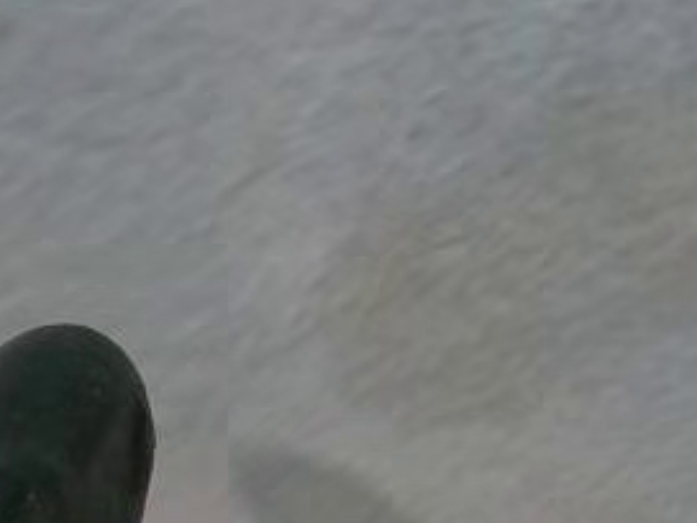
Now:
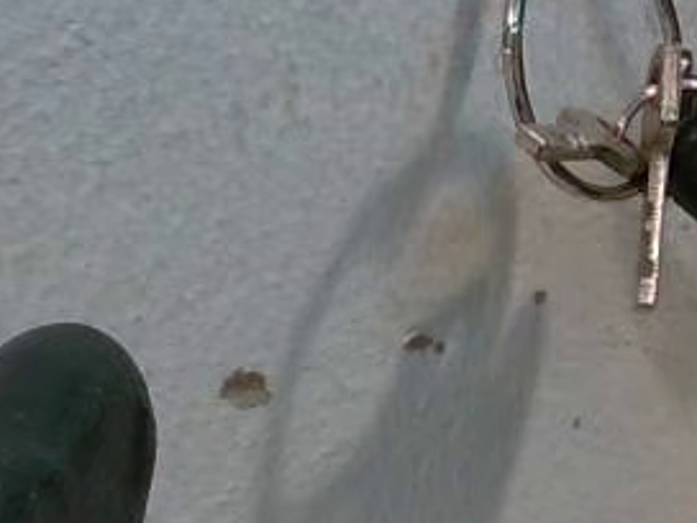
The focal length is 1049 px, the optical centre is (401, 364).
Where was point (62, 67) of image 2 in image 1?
out of view
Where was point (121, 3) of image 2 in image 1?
out of view
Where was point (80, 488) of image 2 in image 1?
on the gripper
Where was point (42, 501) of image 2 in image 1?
on the gripper
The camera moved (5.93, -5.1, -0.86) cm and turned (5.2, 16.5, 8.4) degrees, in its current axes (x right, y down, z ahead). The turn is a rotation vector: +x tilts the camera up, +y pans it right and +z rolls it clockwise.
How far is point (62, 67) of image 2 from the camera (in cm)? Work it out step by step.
Same point in image 1: out of view, so can't triangulate
Estimated depth ≈ 12.6 cm
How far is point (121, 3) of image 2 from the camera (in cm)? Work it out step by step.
Same point in image 1: out of view, so can't triangulate
Estimated depth ≈ 12.7 cm
